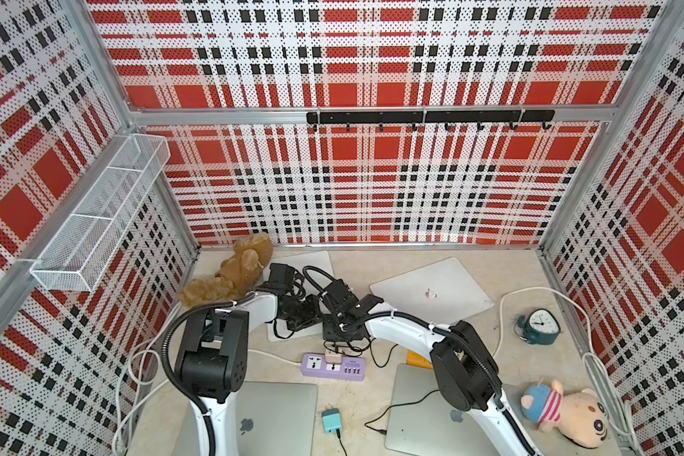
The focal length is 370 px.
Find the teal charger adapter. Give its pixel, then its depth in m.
(332, 422), 0.853 m
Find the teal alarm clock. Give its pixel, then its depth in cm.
(540, 325), 98.6 cm
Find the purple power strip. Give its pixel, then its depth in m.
(313, 364), 0.936 m
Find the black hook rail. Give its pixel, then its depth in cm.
(401, 115), 89.0 cm
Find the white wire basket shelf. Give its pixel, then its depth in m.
(79, 252), 0.704 m
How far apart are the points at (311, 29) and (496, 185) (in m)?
0.651
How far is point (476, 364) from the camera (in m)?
0.634
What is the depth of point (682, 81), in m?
0.755
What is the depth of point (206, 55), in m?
0.821
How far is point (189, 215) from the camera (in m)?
1.179
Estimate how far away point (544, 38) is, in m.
0.804
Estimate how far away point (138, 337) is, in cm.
97.4
